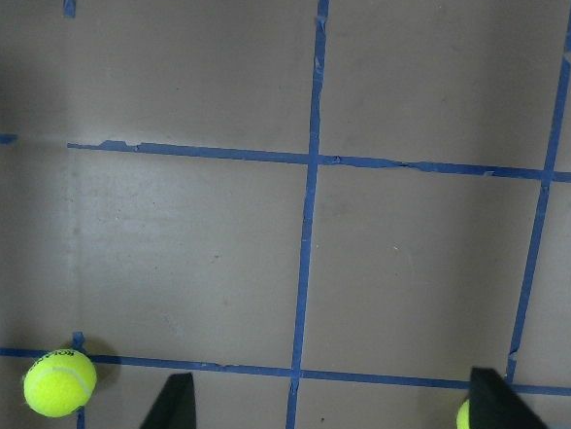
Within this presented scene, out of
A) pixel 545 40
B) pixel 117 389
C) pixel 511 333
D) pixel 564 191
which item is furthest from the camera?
pixel 117 389

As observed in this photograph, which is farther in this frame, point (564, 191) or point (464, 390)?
point (464, 390)

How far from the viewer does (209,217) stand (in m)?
0.47

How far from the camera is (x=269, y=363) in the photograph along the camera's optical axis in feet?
1.65

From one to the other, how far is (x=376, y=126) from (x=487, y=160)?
4.60 inches

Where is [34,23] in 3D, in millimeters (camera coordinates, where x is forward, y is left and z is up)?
(441, 242, 184)

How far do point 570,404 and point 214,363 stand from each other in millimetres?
404

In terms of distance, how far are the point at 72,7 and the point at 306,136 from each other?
0.26 m

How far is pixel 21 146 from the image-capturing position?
1.527 ft

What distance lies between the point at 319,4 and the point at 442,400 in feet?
1.44

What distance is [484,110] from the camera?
1.442 feet

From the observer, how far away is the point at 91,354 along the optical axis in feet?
1.67

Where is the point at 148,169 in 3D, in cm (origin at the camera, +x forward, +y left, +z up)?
(46.5, 14.0, 4.6)

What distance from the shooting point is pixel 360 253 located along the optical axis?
18.63 inches

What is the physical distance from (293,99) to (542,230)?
0.945 feet

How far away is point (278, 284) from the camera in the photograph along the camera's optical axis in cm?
48.4

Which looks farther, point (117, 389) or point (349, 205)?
point (117, 389)

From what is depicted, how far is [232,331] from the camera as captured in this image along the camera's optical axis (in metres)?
0.50

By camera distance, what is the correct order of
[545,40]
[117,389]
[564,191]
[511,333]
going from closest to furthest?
1. [545,40]
2. [564,191]
3. [511,333]
4. [117,389]

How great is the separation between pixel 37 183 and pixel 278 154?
0.25 metres

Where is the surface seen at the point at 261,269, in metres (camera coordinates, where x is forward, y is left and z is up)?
(0.481, 0.025, -0.059)

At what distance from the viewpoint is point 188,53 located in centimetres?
44.0
